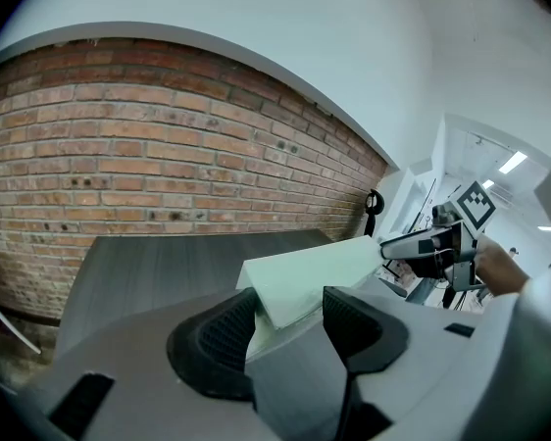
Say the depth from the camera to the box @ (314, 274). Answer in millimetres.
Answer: 112
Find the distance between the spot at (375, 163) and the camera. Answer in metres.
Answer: 1.008
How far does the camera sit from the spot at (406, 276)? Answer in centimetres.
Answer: 184.4
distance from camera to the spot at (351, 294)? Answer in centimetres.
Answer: 7.6
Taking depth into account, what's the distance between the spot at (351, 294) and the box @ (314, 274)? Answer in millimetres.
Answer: 39
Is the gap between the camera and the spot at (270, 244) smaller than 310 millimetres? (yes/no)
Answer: No.
